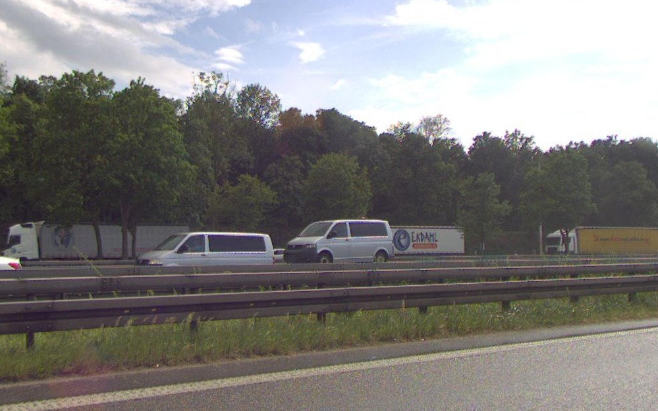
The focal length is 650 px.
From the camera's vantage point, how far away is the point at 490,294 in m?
10.9

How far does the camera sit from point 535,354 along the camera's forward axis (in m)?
8.18

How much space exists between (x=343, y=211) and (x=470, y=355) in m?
41.7

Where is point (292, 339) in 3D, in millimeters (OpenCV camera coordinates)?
(-463, 1574, 7932)

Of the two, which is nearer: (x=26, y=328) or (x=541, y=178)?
(x=26, y=328)

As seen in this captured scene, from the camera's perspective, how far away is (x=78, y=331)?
304 inches

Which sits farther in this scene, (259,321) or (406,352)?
(406,352)

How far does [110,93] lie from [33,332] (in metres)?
33.6

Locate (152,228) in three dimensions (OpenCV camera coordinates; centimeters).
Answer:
(-1590, 199, 5661)

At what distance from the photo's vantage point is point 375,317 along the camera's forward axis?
30.0ft

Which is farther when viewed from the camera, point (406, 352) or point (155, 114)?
point (155, 114)

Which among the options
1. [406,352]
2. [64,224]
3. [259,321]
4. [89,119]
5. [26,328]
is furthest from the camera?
[64,224]

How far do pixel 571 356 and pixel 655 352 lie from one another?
1157 millimetres

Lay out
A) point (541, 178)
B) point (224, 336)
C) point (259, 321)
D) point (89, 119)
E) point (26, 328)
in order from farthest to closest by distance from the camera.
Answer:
point (541, 178), point (89, 119), point (259, 321), point (224, 336), point (26, 328)

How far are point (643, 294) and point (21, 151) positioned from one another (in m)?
53.4

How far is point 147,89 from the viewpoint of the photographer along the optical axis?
39.4m

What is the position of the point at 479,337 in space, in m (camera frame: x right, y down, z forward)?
(2.15, 1.87, 9.95)

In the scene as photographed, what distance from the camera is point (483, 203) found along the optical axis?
198 feet

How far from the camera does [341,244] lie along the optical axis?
26.1 metres

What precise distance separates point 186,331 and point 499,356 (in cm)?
363

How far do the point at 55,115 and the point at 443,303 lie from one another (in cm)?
3443

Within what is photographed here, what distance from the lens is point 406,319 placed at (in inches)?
363

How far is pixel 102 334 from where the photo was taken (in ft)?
22.7
